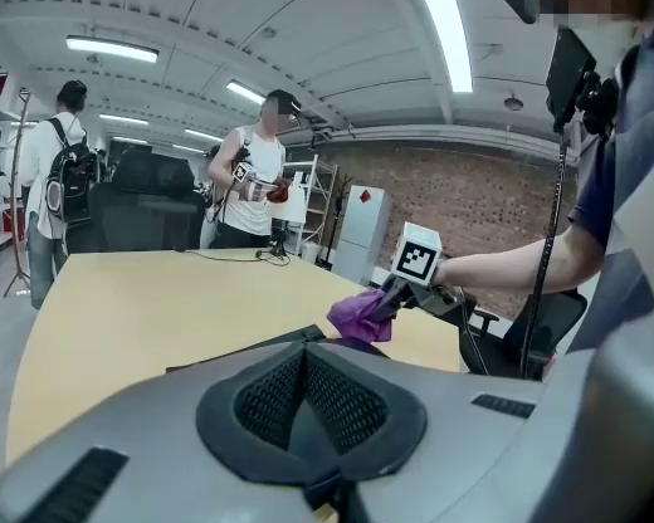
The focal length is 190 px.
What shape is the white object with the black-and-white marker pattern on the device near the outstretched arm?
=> It is shaped like a cube.
Which is the more faraway one, the cloth located at [364, 312] or point [255, 215]? Tell me briefly.
=> Point [255, 215], it's more distant.
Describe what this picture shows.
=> In a workshop-like room with a light wooden table, an arm reaches in with a gripper device holding a purple cloth, while two people stand in the background.
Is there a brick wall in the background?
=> Yes, there is a brick wall in the background.
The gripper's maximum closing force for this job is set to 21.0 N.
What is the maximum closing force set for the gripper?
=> The maximum closing force is set to 21.0 N.
distance camera point [396, 164]
Tell me briefly.
=> Close to 2.95 meters.
